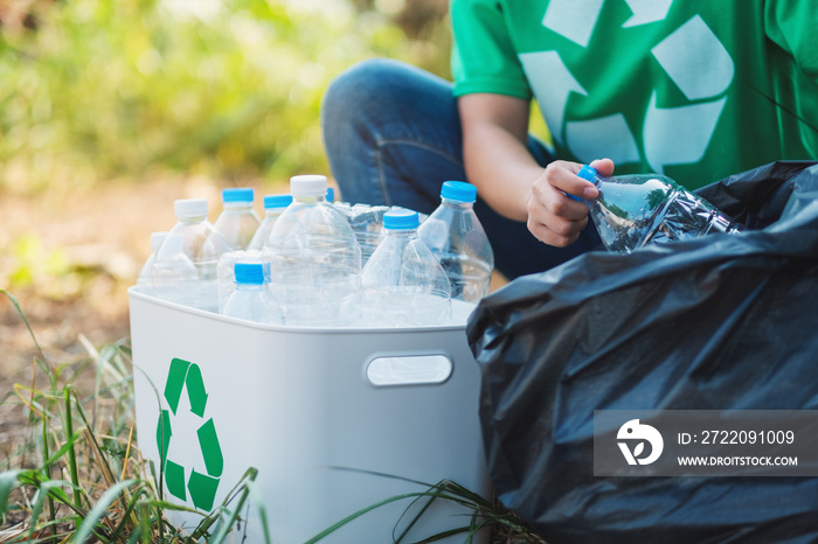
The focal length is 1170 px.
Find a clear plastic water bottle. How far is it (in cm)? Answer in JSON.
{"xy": [650, 211], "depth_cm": 114.7}
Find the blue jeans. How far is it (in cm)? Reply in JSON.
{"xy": [420, 155], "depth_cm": 137.4}
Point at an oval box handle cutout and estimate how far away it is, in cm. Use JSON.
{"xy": [409, 370], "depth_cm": 107.4}
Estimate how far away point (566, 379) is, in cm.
91.4
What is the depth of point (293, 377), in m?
0.976
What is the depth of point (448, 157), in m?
1.377
